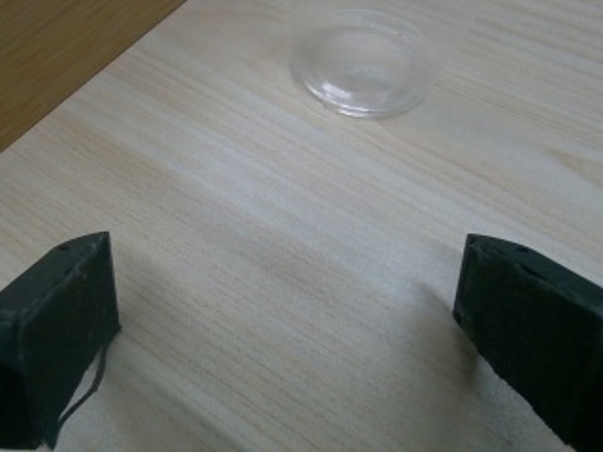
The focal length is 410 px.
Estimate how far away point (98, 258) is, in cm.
7.9
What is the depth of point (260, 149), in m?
0.125
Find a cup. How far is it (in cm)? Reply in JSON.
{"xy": [372, 48], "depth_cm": 14.2}
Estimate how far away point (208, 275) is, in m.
0.106
